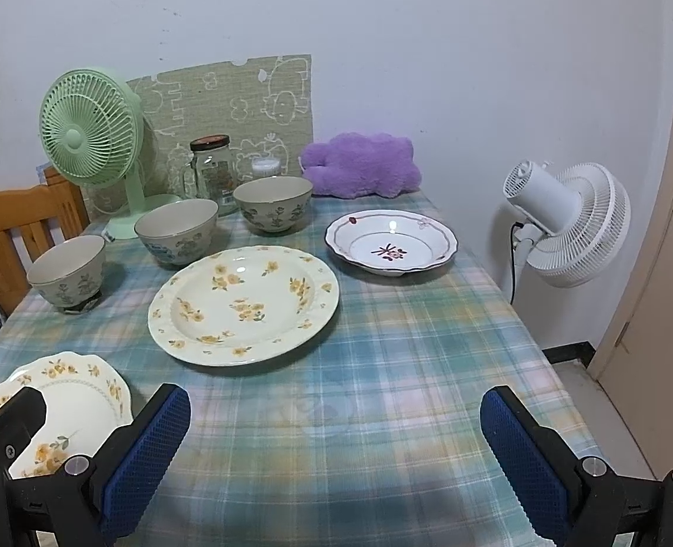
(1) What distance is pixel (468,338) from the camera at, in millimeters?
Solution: 356 mm
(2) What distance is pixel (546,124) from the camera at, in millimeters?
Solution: 719 mm
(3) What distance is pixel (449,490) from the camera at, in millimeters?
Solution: 219 mm
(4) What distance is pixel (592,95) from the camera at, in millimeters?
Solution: 677 mm
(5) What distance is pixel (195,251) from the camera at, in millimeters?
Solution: 465 mm
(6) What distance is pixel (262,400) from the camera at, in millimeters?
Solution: 298 mm
